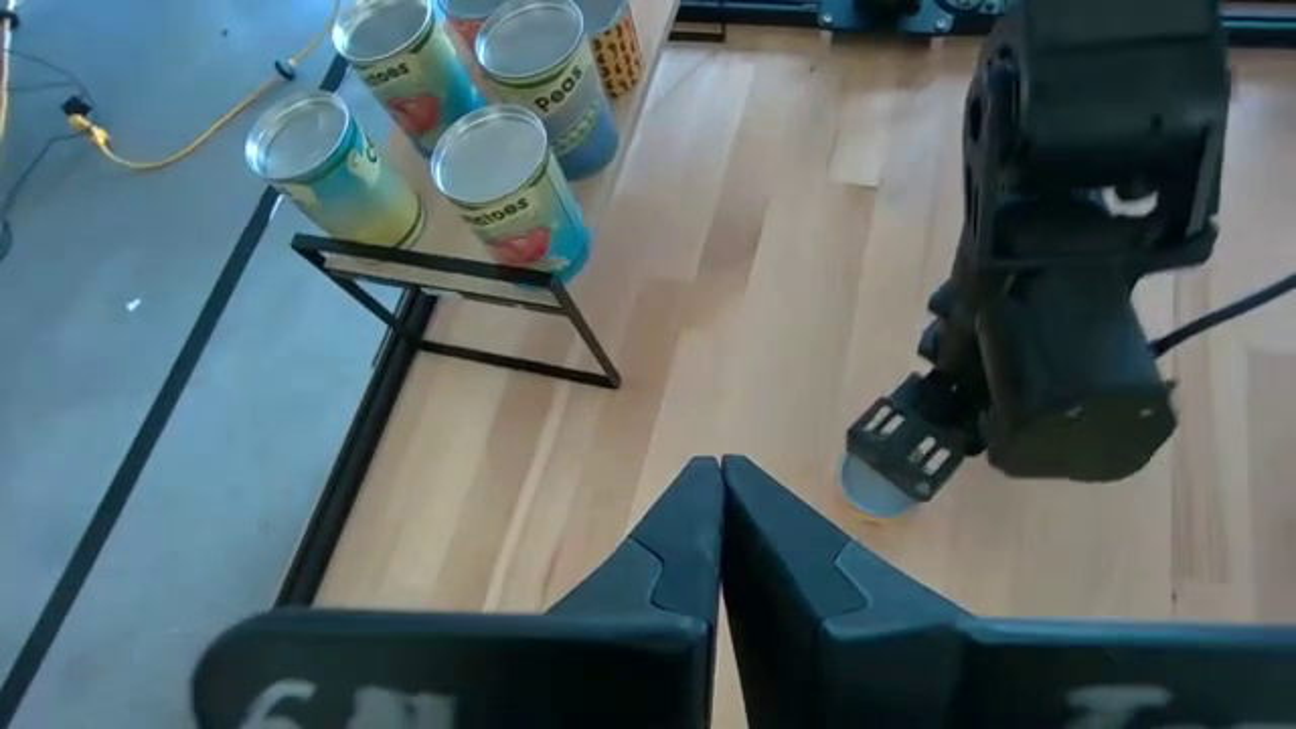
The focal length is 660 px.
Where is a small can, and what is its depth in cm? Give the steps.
Position in the image: (497, 175)
Endpoints: (472, 114), (539, 268)
Apparent size = √((539 - 472)² + (268 - 114)²) = 168 px
Physical size ≈ 9.6 cm
Distance = focal length × physical size / apparent size = 660 × 9.6 / 168 = 37.7 cm
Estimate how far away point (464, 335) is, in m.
0.613
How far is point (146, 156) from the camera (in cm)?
208.1
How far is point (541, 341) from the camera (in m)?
0.596
